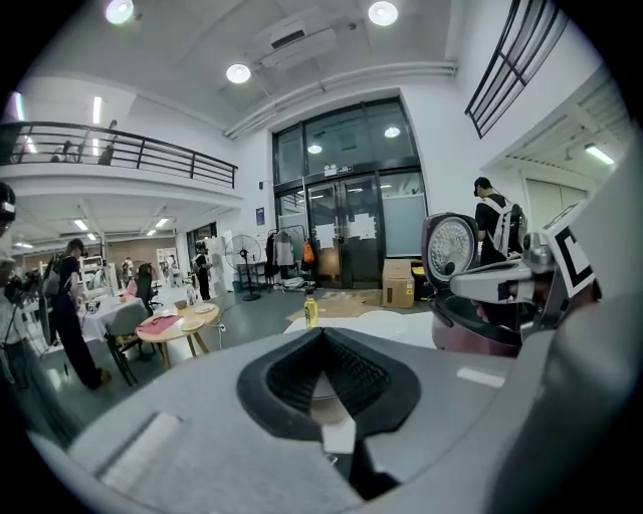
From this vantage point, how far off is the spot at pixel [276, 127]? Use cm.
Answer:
335.7 cm.
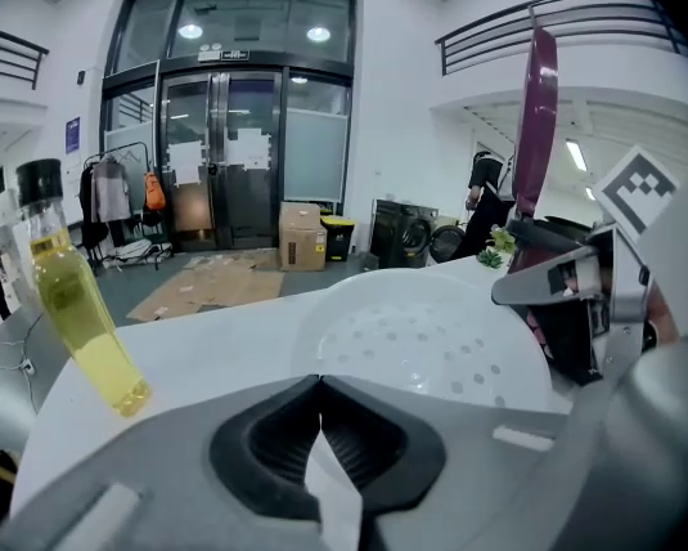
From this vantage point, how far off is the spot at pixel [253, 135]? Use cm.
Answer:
195.6 cm.
